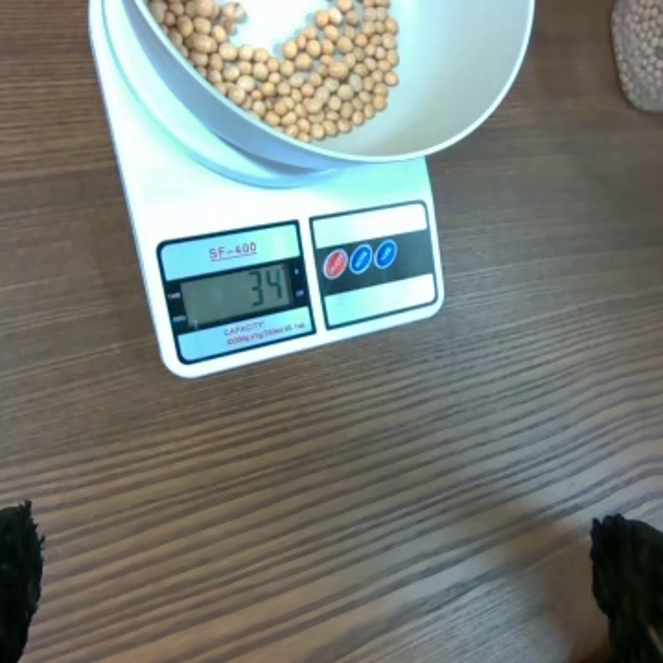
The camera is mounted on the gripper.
- Compute the lateral displacement of the white scale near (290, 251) from the center of the fingertips.
- 0.8 in to the left.
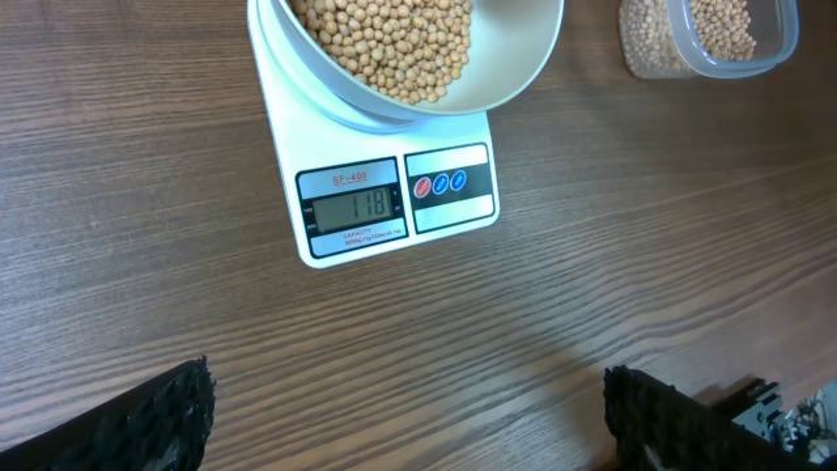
- Compute the lateral displacement of the container near (667, 54) from the center of the fingertips.
- 8.3 in to the right.
